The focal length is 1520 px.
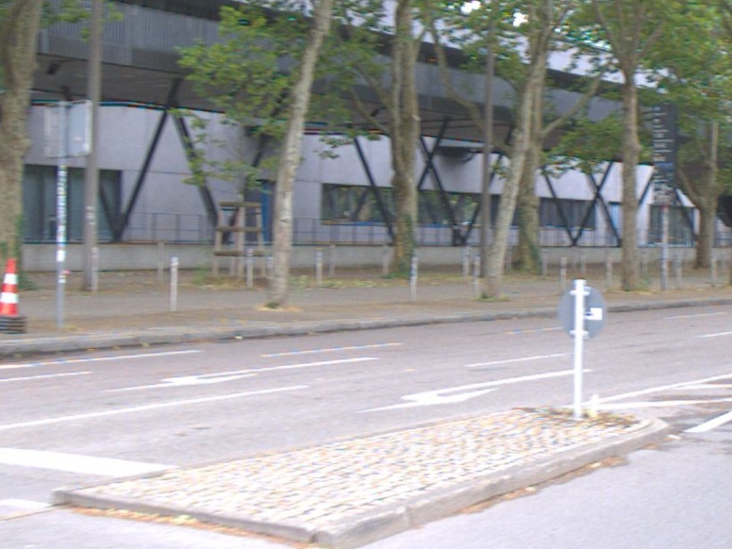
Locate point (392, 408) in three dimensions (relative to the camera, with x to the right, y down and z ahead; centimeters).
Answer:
(24, 110, 1325)

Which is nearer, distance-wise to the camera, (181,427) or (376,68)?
(181,427)

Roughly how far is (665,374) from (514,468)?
25.2 ft

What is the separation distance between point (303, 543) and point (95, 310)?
20.3 meters

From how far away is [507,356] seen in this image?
1955 centimetres

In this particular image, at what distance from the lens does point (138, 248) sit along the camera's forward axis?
4954 cm

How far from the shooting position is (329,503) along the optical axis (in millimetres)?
7972

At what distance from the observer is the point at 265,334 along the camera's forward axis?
24174 mm

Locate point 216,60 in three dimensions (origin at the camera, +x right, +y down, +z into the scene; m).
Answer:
(-3.55, -4.86, 36.81)

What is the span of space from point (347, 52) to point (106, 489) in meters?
33.0

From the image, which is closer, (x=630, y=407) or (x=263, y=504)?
(x=263, y=504)

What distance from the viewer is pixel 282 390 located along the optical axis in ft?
48.7

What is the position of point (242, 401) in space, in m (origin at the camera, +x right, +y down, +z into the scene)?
(-1.09, 1.08, 13.86)

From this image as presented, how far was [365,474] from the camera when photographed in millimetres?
8808

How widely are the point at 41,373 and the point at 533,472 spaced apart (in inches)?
363

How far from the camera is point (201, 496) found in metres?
8.17

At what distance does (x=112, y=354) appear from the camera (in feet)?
67.0

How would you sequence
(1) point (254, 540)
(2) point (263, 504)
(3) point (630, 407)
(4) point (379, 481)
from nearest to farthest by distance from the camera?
(1) point (254, 540) → (2) point (263, 504) → (4) point (379, 481) → (3) point (630, 407)

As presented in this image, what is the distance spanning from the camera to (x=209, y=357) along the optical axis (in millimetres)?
19379

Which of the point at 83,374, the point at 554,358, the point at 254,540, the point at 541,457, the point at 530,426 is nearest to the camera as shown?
the point at 254,540

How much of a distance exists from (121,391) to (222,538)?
25.4ft

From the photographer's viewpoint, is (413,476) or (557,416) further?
(557,416)

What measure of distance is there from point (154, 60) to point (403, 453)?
114 ft
